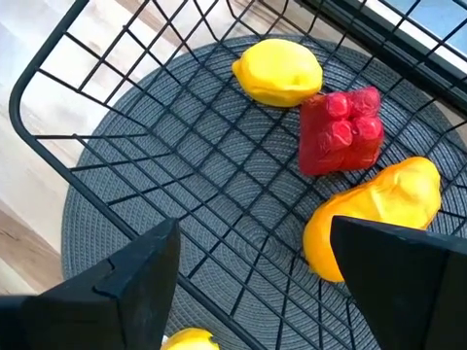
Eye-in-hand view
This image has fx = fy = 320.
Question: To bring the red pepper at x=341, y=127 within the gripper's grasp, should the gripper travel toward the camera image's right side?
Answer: Yes

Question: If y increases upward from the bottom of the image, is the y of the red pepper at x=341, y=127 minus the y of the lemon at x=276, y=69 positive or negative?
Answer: Negative

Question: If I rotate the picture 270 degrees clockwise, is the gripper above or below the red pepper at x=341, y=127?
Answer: Below

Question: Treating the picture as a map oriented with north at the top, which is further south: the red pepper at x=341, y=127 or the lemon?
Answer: The red pepper

